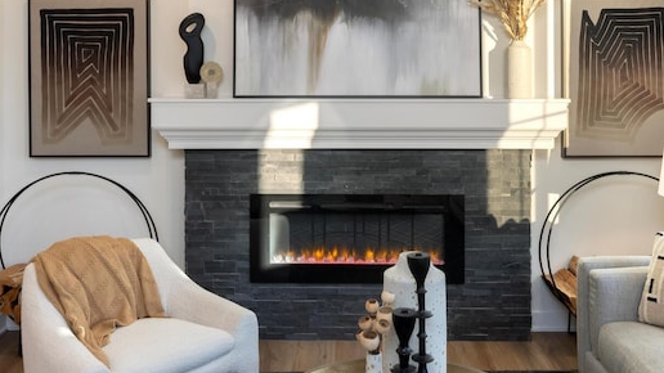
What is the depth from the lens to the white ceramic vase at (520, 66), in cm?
345.1
